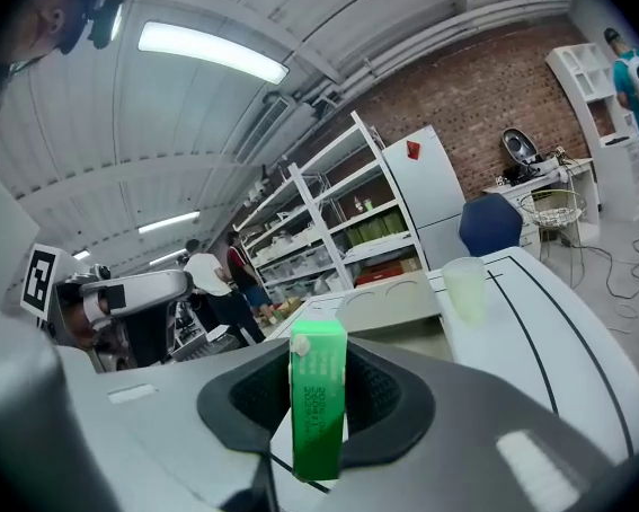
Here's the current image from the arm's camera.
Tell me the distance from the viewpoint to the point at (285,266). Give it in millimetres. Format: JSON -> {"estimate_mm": 2698}
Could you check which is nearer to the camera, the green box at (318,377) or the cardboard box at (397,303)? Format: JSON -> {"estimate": "green box"}
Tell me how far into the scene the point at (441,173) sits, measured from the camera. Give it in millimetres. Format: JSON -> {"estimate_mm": 1218}
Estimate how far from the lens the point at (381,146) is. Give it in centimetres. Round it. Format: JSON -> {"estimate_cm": 184}
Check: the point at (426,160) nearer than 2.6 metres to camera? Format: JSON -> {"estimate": true}
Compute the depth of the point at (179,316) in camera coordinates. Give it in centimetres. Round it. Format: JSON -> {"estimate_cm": 383}
